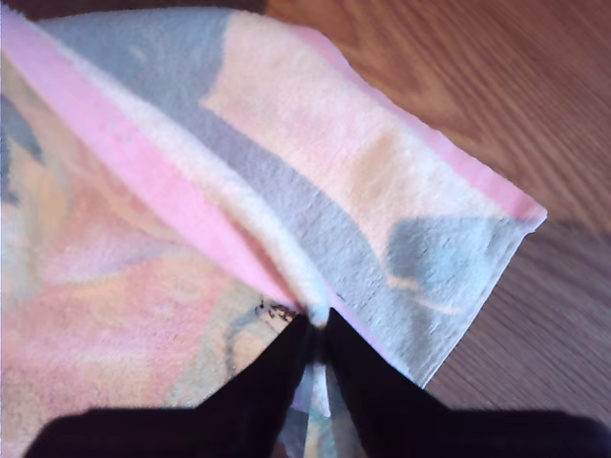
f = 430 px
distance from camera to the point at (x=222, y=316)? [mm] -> 182 mm
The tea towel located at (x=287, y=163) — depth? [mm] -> 192 mm
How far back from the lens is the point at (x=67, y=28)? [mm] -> 186 mm
